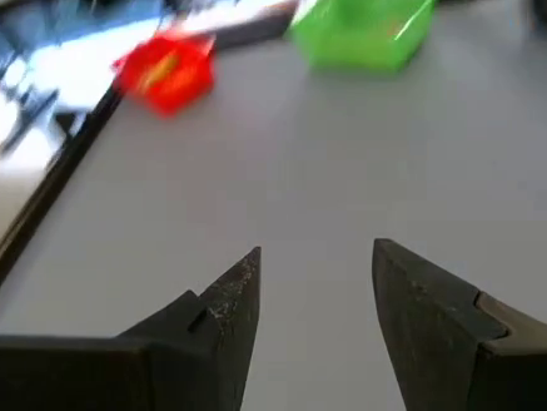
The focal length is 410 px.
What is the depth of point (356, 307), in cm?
28.5
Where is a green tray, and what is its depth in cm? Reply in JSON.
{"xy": [387, 15], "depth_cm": 53.0}
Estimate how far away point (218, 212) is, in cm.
39.2
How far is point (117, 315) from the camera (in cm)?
33.9
